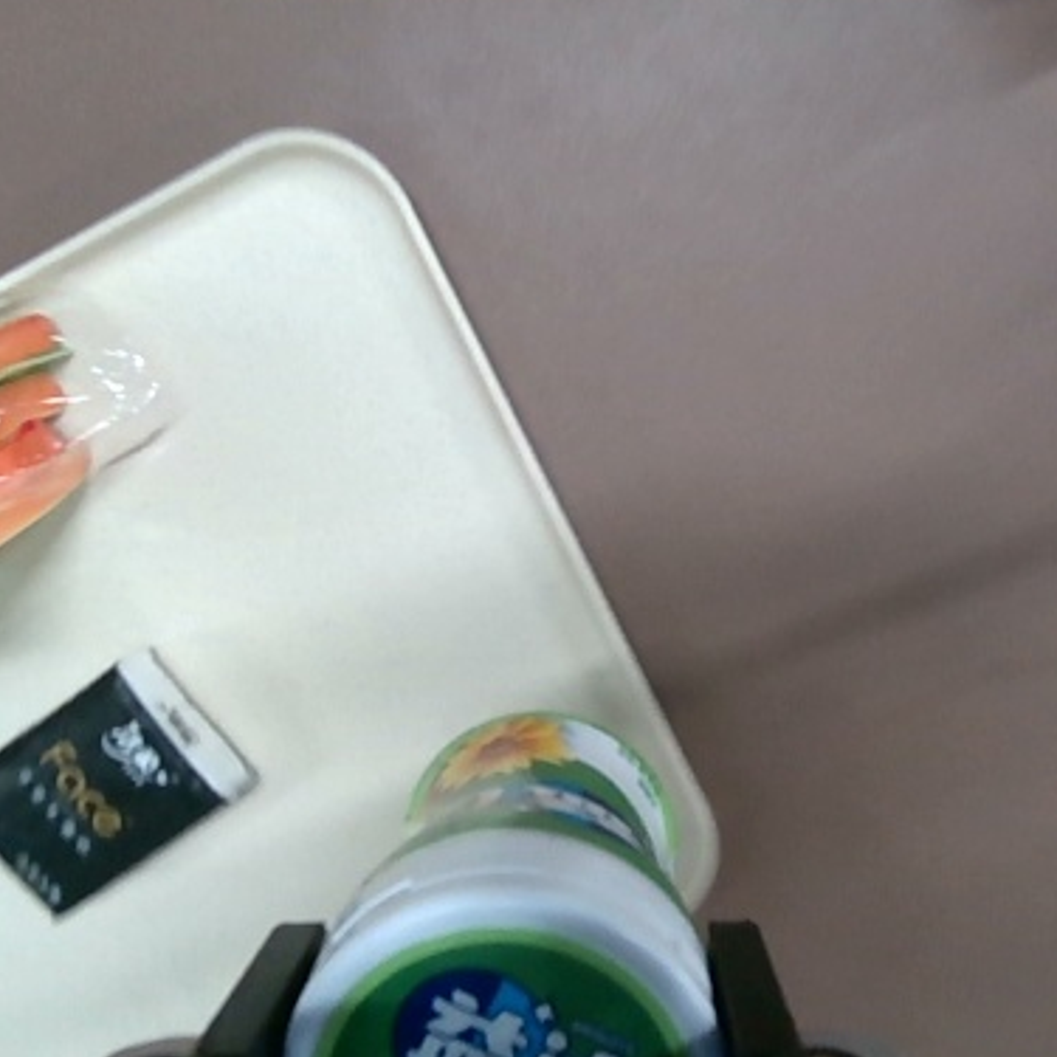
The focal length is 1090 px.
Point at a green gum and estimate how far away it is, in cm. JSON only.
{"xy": [511, 1041], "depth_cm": 12.6}
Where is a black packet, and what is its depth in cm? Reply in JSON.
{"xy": [102, 779], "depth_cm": 32.5}
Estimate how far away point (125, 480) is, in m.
0.33
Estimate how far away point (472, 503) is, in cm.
32.6
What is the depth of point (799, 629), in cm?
33.6
